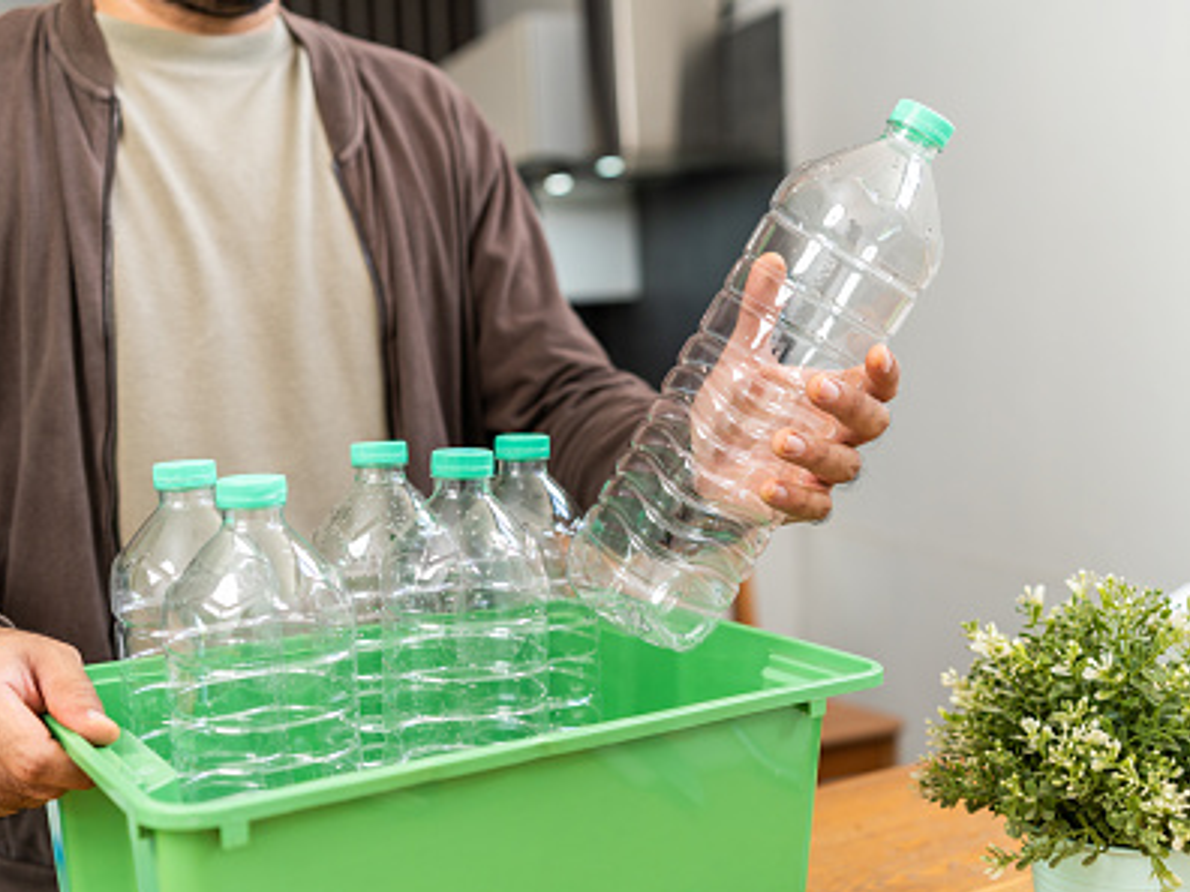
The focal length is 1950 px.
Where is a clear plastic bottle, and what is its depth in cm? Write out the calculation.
Location: (758, 382)
Edges: (620, 623), (927, 112)
Apparent span = sqrt((927 - 620)^2 + (623 - 112)^2) = 596 px
Actual span ≈ 33.8 cm
Depth = focal length * actual span / apparent span = 1950 * 33.8 / 596 = 110.6 cm
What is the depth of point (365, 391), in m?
1.271
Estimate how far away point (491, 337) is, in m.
1.316
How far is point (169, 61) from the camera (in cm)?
124.0
